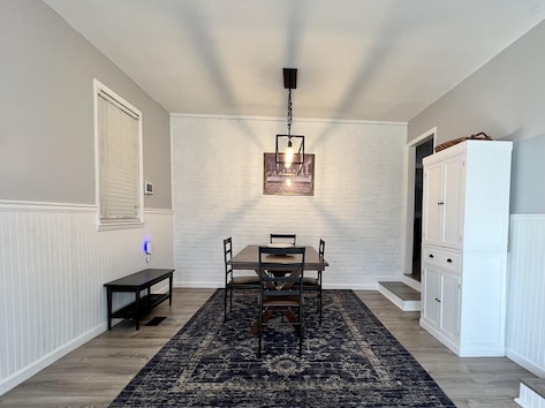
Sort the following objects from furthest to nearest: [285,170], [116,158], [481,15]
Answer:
[285,170] → [116,158] → [481,15]

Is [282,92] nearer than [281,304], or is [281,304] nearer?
[281,304]

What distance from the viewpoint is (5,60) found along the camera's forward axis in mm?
2230

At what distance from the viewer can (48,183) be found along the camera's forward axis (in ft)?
8.40

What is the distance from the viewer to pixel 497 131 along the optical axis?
2.73 metres

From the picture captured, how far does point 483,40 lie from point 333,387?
312cm

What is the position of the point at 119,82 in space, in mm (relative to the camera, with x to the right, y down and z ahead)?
(-1641, -1296, 3621)

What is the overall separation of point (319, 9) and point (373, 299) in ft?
11.9

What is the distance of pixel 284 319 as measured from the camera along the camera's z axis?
343cm

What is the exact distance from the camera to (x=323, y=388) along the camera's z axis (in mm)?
1990

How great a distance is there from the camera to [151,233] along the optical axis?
4.34m

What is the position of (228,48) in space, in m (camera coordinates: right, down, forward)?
(-0.38, -1.41, 3.01)

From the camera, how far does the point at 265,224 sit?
16.4ft

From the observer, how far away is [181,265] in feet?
16.6

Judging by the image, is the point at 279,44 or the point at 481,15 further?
the point at 279,44

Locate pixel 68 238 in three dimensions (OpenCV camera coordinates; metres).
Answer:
(-1.71, 0.31, 2.74)

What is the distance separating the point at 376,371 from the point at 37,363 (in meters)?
2.54

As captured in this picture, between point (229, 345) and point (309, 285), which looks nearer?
point (229, 345)

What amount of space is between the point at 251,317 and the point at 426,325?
1.95 m

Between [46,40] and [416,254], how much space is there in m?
5.37

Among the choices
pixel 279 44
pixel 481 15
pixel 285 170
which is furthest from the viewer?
pixel 285 170

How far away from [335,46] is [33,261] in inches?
118

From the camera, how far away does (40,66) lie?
254 cm
